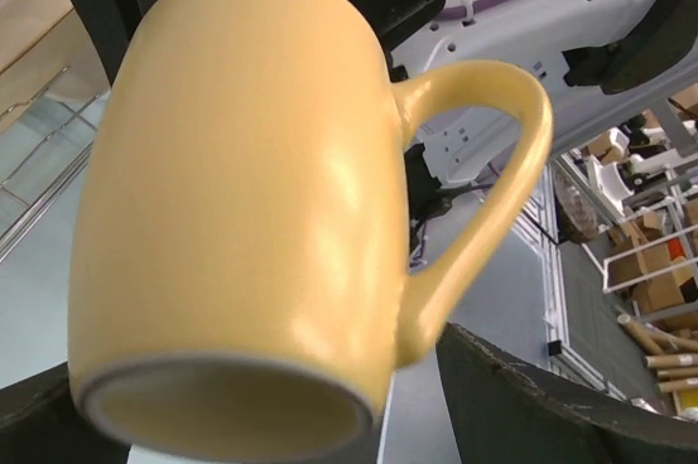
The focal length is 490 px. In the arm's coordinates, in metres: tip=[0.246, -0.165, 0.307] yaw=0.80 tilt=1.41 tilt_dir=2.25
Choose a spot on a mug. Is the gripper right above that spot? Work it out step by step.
Mug: at (248, 305)
Where the gripper would land: (292, 337)
Gap right in the image ≈ -0.046 m
Gap up in the image ≈ -0.022 m, after correcting for the viewing angle (in raw pixels, the point is above the landing spot)
Image right, in the arm's axes = (cos(yaw), sin(yaw)) = (cos(0.80), sin(0.80)) = (0.697, 0.717)
Image up, in the arm's axes = (-sin(yaw), cos(yaw)) = (-0.717, 0.697)
Move = gap right × image right + gap up × image up = -0.046 × (0.697, 0.717) + (-0.022) × (-0.717, 0.697) = (-0.016, -0.048) m
Target = tip + move = (0.246, -0.165) + (-0.016, -0.048) = (0.230, -0.213) m
Distance to move = √((-0.016)² + (-0.048)²) = 0.051 m
Lined up (within 0.02 m)? 0.051 ≥ 0.02, so no
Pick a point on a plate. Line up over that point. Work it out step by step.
Plate: at (29, 38)
Where the gripper would land: (292, 337)
Gap right in the image ≈ -0.096 m
Gap up in the image ≈ 0.185 m
Image right, in the arm's axes = (cos(yaw), sin(yaw)) = (cos(0.80), sin(0.80)) = (0.697, 0.717)
Image up, in the arm's axes = (-sin(yaw), cos(yaw)) = (-0.717, 0.697)
Move = gap right × image right + gap up × image up = -0.096 × (0.697, 0.717) + 0.185 × (-0.717, 0.697) = (-0.200, 0.060) m
Target = tip + move = (0.246, -0.165) + (-0.200, 0.060) = (0.046, -0.105) m
Distance to move = √((-0.200)² + 0.060²) = 0.209 m
Already lined up (within 0.02 m)? 0.209 ≥ 0.02, so no
